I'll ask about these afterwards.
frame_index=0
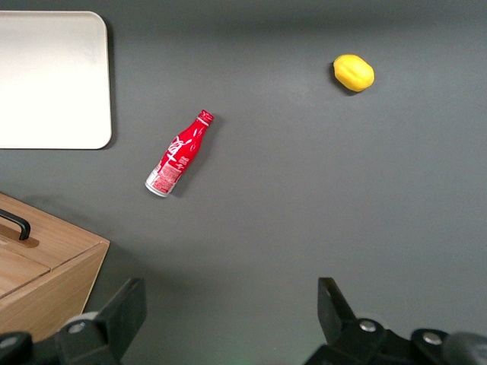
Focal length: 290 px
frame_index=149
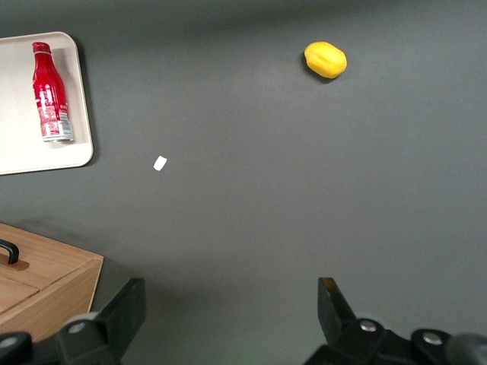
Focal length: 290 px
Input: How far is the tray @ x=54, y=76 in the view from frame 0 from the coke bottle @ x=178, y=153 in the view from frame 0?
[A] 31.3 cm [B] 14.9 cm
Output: [A]
